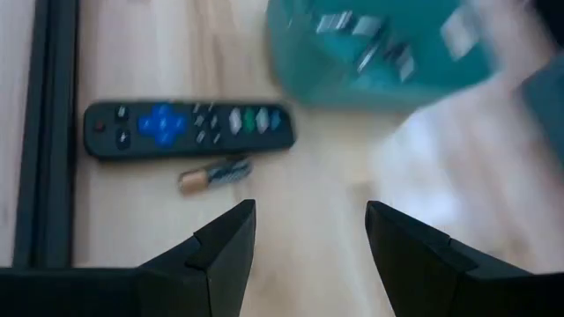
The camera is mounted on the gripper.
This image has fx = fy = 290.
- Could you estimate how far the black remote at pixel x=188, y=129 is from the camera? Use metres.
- It's roughly 0.192 metres from the lens.
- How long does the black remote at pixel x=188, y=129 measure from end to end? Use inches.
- Around 5.5 inches, longest side.
